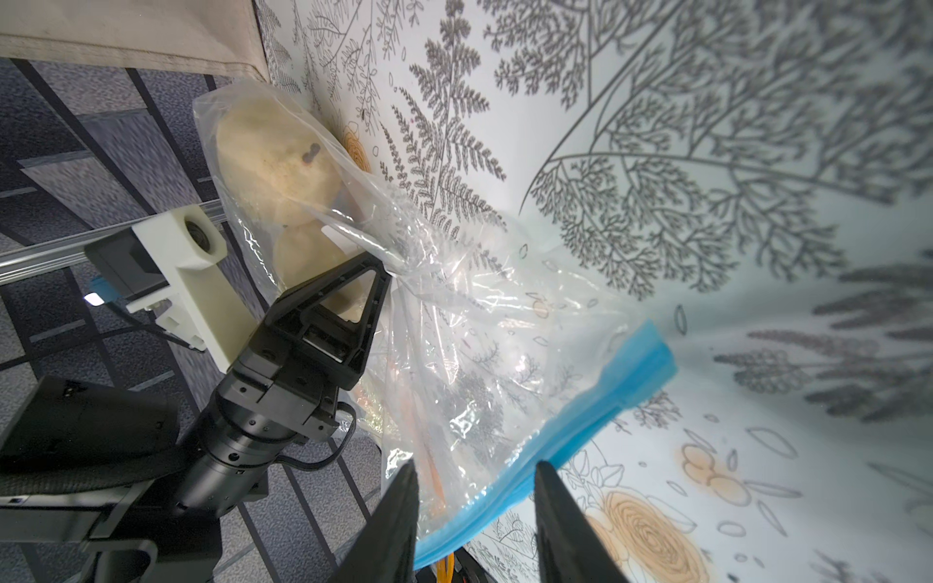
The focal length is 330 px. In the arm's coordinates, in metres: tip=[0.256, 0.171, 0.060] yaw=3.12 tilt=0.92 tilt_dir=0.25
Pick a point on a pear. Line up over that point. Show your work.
Pear: at (272, 152)
Where the gripper would land: (585, 382)
Gap right in the image ≈ -0.197 m
Gap up in the image ≈ 0.039 m
Image right, in the arm's axes = (cos(yaw), sin(yaw)) = (cos(3.12), sin(3.12)) = (-1.000, 0.022)
Image up, in the arm's axes = (-sin(yaw), cos(yaw)) = (-0.022, -1.000)
Move = gap right × image right + gap up × image up = -0.197 × (-1.000, 0.022) + 0.039 × (-0.022, -1.000) = (0.196, -0.043) m
Target = tip + move = (0.256, 0.171) + (0.196, -0.043) = (0.452, 0.128) m
Distance to move = √(0.196² + (-0.043)²) = 0.201 m
Lined up before moving (within 0.02 m)? 0.201 ≥ 0.02, so no
